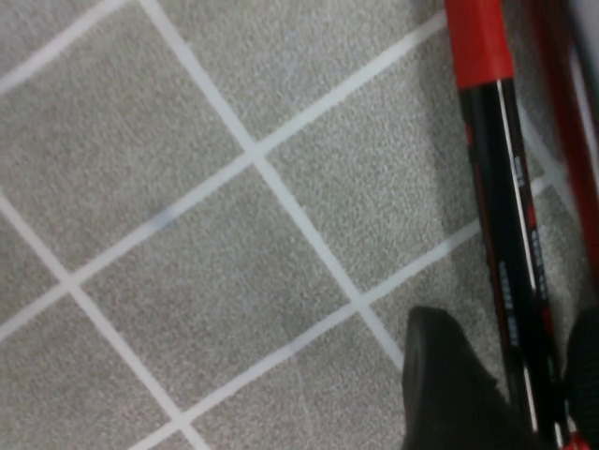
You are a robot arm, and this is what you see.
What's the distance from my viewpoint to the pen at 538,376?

4.5 in, roughly.

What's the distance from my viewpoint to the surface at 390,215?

4.8 in, roughly.

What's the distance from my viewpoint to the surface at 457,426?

2.7 in, roughly.

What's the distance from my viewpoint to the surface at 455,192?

4.8 in, roughly.

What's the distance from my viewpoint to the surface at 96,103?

4.7 in, roughly.

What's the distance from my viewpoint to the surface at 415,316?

4.4 in, roughly.

